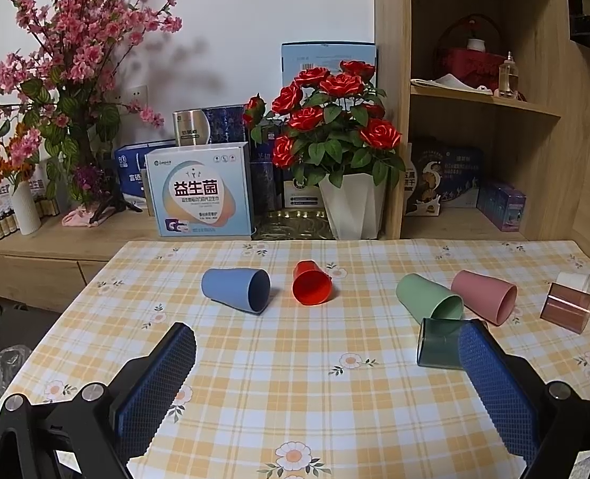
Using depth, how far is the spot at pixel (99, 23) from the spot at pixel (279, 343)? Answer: Close to 96.4 cm.
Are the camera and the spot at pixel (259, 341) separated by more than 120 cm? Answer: no
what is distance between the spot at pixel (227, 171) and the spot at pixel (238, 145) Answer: 7.1 cm or so.
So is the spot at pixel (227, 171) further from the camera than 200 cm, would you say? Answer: no
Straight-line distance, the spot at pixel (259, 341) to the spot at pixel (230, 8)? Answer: Straight line: 97.8 cm.
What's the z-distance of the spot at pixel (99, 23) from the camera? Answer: Depth: 65.9 cm.
